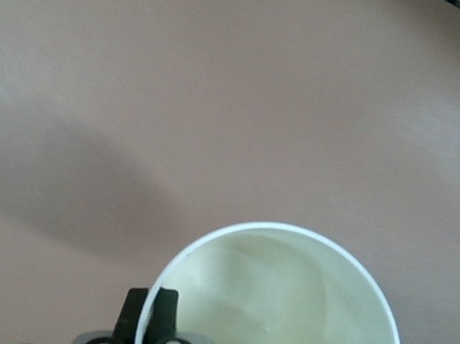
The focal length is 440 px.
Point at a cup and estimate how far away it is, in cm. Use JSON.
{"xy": [270, 287], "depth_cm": 18.9}
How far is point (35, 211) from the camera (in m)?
0.290
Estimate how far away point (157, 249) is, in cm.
29.5
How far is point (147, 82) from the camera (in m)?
0.294
